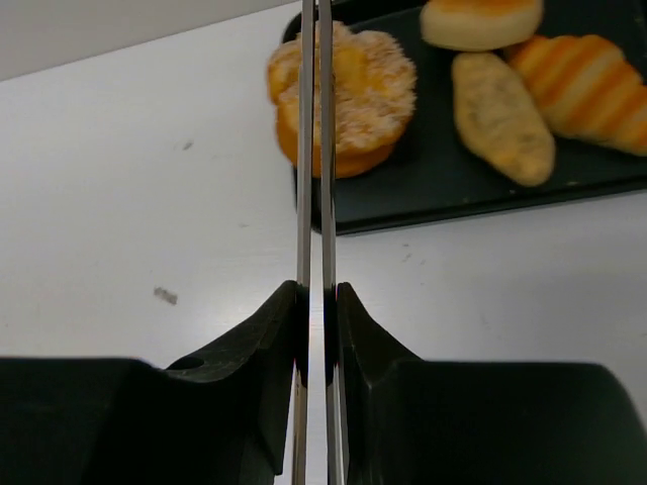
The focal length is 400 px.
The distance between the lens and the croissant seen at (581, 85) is 0.309m.
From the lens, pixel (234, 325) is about 0.400m away.
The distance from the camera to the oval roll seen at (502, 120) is 0.326m.
